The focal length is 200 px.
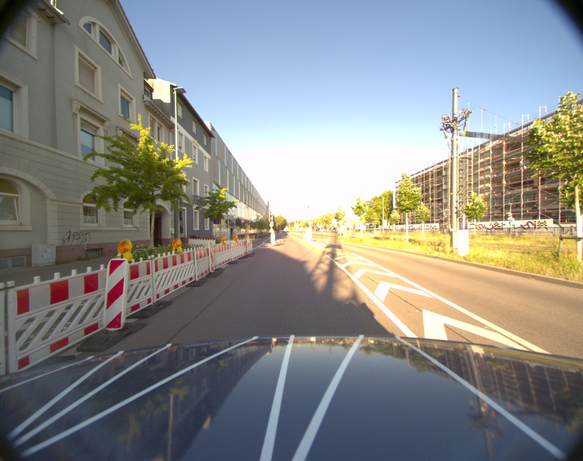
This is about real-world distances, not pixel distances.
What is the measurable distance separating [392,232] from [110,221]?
45814 millimetres

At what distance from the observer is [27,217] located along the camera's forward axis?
8.35m

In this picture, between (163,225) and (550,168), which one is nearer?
(550,168)

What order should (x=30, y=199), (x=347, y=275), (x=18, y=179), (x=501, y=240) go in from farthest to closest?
(x=501, y=240)
(x=30, y=199)
(x=18, y=179)
(x=347, y=275)

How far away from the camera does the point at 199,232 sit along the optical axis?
24781 mm

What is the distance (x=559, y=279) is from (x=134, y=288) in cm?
1050

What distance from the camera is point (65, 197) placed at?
31.7 ft

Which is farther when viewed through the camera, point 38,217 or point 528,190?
point 528,190

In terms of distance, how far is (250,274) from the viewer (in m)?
8.14

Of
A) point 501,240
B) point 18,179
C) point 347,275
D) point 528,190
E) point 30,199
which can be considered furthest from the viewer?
point 528,190

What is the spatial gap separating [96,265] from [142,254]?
283 cm

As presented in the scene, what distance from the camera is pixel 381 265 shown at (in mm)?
9125

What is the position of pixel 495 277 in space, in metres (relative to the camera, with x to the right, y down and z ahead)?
(6.40, 1.41, 6.46)

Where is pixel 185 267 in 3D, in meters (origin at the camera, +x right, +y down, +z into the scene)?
(-2.97, 0.98, 5.68)

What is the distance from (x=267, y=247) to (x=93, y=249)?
13.1 meters

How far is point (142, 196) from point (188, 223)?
1301 centimetres

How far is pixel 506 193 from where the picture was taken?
40672 millimetres

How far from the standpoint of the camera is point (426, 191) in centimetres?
6646

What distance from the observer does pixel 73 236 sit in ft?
32.8

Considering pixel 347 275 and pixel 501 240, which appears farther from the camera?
pixel 501 240

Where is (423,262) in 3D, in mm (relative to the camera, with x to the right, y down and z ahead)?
(6165, 1372, 9616)

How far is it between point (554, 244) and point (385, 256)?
6432 millimetres

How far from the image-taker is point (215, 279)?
7.13 metres
